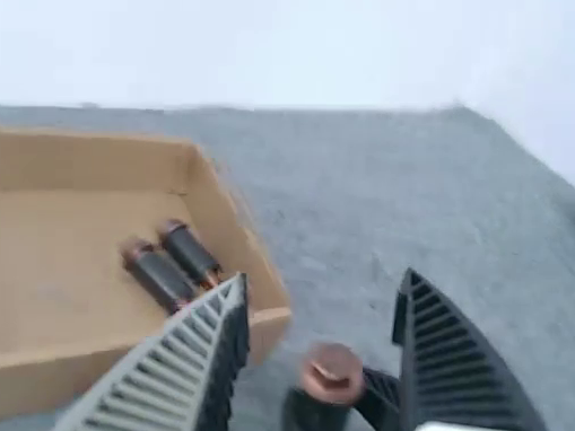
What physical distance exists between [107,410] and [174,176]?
0.291 m

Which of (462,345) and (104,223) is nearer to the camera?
(462,345)

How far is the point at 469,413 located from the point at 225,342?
50 millimetres

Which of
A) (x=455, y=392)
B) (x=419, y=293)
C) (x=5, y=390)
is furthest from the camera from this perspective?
(x=5, y=390)

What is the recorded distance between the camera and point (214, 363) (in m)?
0.098

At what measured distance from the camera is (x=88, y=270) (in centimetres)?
29.8

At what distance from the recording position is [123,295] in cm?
29.1

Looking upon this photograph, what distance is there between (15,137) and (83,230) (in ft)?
0.214

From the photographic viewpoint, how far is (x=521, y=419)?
8.0 centimetres

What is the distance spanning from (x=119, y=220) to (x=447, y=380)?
11.11 inches

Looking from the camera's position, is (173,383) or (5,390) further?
(5,390)

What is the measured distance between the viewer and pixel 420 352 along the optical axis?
0.321ft

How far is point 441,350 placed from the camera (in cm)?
9.7

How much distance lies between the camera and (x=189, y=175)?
1.204ft

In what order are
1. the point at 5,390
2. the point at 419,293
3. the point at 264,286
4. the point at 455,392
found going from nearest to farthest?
the point at 455,392 → the point at 419,293 → the point at 5,390 → the point at 264,286

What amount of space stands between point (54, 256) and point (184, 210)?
0.092m

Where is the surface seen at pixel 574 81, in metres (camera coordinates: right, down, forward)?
(0.376, -0.175, 0.663)

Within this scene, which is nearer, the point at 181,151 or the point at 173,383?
the point at 173,383

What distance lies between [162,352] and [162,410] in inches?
0.58

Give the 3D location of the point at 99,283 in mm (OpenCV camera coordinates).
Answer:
(-106, 39, 292)

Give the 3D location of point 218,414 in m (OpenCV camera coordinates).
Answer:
(-0.013, 0.037, 0.095)

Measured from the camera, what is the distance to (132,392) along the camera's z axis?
0.088 m

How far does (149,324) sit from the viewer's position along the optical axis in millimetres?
280
